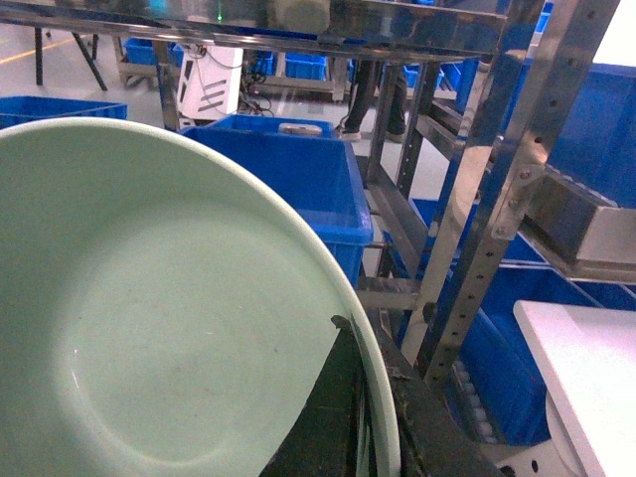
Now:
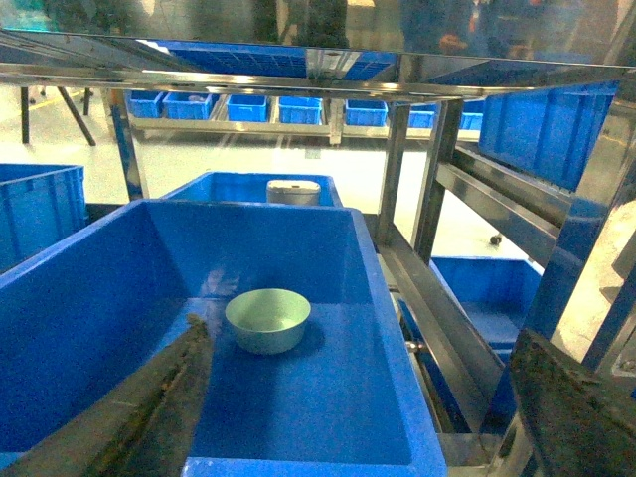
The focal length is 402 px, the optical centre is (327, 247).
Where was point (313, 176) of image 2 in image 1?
[316, 122]
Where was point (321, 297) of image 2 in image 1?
[319, 207]
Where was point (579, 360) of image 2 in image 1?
[466, 216]
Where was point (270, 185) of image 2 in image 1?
[282, 126]
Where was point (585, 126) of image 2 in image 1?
hidden
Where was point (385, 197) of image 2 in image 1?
[374, 144]
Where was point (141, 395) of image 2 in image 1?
on the gripper
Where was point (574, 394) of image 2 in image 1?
on the gripper
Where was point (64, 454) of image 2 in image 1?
on the gripper
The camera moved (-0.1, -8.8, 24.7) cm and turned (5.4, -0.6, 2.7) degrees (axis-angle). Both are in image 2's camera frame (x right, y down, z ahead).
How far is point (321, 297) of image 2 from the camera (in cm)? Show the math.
In image 1: (319, 207)
Lens distortion: small
Without the rotation = (319, 207) rotated by (-5.4, 0.6, -2.7) degrees = (322, 245)
Shift in y = 245 - 297 = -52 px
Pixels from centre = 245 - 247 = -2 px
Depth = (focal length * move down - pixels from centre * move ahead) / shift = (402 * (-8.8) - (-2) * 24.7) / (-52) = (-3537.6 - (-49.4)) / (-52) = -3488.2 / (-52) = 67.1 cm
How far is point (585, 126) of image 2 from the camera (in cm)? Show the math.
In image 1: hidden, so can't triangulate
Depth ≈ 68.2 cm
